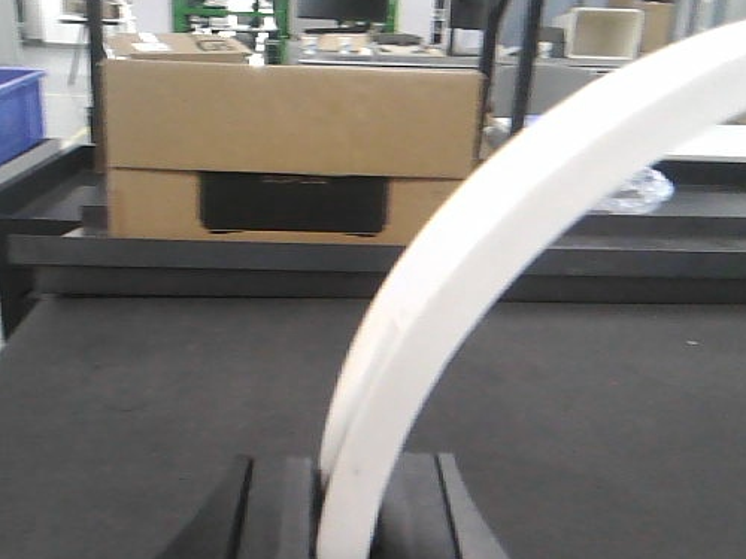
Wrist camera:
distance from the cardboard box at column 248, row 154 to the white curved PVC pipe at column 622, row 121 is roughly 86.3 cm
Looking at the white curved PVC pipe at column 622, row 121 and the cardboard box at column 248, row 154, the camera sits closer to the white curved PVC pipe.
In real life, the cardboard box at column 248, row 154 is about 45.4 cm long.
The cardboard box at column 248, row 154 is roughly 21.6 cm across.
